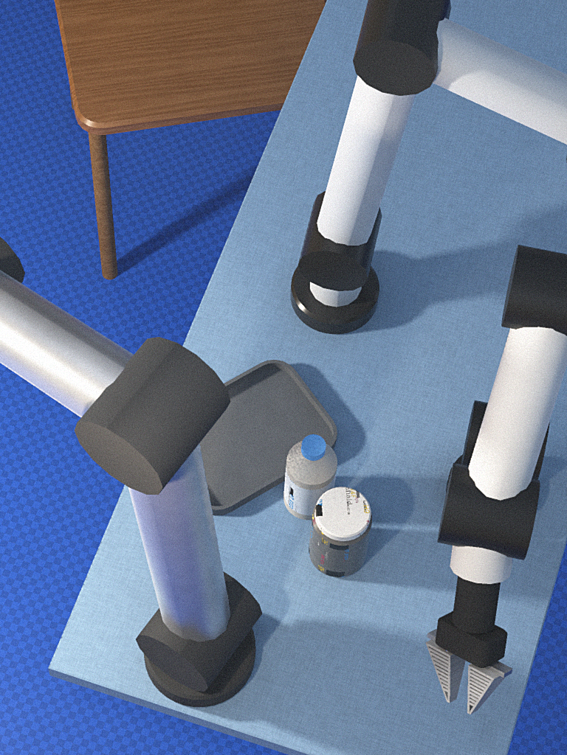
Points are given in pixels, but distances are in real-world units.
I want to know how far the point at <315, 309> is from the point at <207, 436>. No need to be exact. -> roughly 23 centimetres
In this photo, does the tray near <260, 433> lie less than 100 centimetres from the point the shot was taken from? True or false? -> false
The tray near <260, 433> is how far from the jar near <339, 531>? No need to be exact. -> roughly 25 centimetres
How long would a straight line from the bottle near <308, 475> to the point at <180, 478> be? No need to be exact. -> roughly 48 centimetres
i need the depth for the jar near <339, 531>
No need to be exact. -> roughly 224 centimetres
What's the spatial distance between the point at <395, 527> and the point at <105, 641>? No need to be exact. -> roughly 40 centimetres
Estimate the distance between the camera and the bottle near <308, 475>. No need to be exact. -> roughly 228 centimetres
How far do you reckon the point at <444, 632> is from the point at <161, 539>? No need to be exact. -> roughly 34 centimetres
